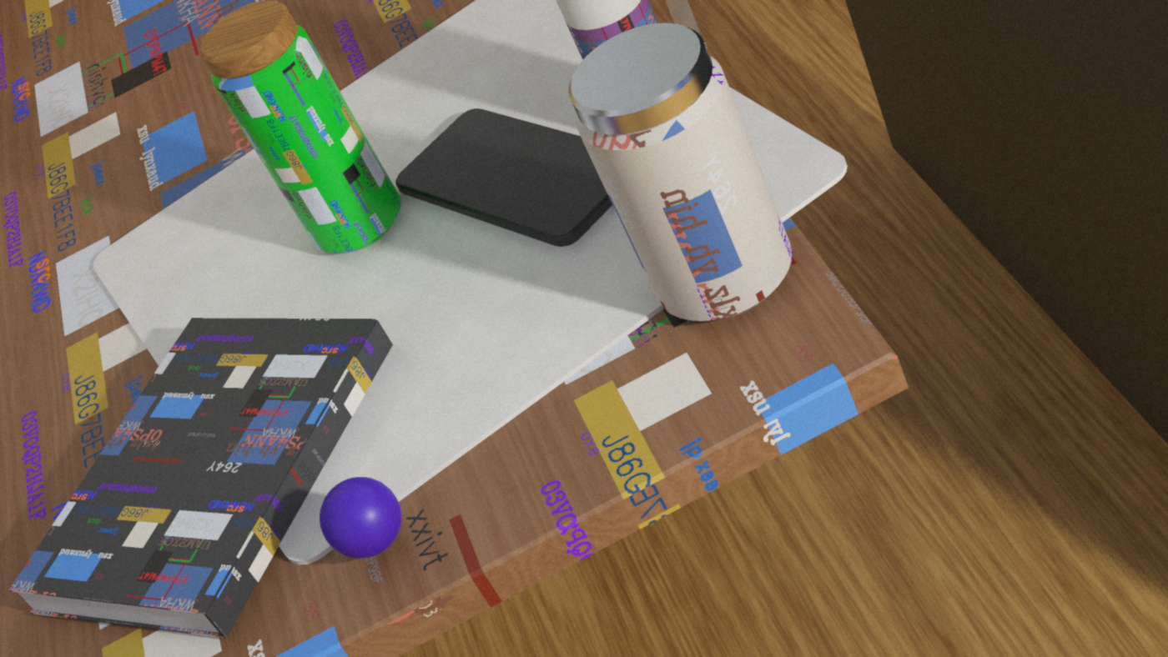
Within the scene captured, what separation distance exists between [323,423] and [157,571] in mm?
114

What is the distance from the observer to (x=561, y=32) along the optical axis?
1143mm

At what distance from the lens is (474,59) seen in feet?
3.804

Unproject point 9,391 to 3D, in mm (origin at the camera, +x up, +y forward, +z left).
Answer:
(-39, 1086, 359)

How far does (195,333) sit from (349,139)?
144 mm

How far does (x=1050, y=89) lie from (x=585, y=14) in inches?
24.47

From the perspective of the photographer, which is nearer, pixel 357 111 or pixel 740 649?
pixel 357 111

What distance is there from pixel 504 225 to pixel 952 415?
0.872m

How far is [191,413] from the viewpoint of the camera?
3.145ft

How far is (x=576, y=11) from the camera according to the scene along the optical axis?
96.2cm

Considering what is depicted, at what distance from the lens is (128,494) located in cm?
92.8

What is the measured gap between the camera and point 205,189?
3.830 ft

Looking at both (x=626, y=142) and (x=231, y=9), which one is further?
(x=231, y=9)

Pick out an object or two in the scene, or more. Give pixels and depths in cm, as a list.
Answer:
- jar [681,171]: 81.6 cm
- phone [511,177]: 103.1 cm

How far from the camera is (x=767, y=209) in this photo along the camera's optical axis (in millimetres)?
863

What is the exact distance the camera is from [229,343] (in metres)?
0.993

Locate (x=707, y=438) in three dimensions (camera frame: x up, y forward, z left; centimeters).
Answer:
(-5.3, 83.4, -6.0)

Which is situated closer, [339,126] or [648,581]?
[339,126]
